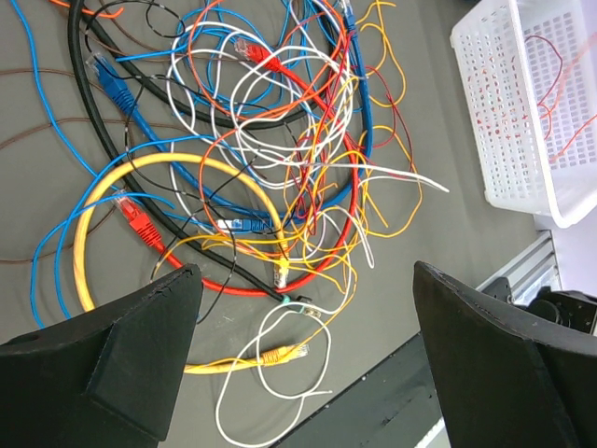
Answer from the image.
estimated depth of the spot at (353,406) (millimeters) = 373
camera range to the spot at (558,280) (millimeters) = 710
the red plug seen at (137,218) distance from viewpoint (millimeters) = 255
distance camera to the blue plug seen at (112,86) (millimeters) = 252
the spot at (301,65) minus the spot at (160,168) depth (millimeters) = 88
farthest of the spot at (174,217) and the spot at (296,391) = spot at (296,391)
